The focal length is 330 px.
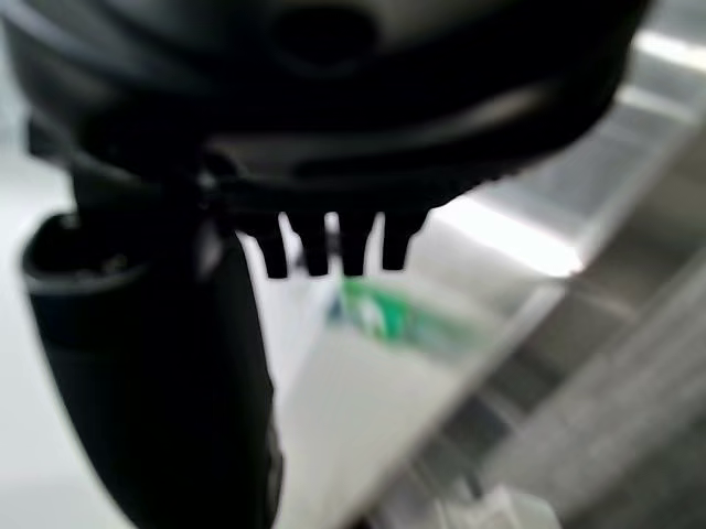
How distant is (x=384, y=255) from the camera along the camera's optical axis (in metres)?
0.169

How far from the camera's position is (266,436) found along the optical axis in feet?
0.278

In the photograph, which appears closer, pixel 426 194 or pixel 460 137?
pixel 460 137

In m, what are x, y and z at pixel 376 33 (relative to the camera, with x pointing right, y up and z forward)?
(0.003, 0.030, 0.041)

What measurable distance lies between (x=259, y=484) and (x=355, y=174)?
0.080 metres

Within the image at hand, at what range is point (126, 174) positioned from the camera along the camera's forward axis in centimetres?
5.3

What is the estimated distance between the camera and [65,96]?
0.044 meters

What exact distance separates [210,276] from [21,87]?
3.6 cm

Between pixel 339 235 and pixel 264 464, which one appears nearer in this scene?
pixel 264 464

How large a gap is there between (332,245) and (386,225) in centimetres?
2.7

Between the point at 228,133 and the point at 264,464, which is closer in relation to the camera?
the point at 228,133

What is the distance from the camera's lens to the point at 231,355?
2.68 inches

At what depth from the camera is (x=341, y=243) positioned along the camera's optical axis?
0.151m

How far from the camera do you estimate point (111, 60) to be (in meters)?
0.041

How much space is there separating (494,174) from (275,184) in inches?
1.58

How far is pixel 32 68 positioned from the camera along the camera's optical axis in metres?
0.043

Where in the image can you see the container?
(386, 315)

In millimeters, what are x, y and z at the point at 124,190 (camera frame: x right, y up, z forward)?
(-38, 14, 55)
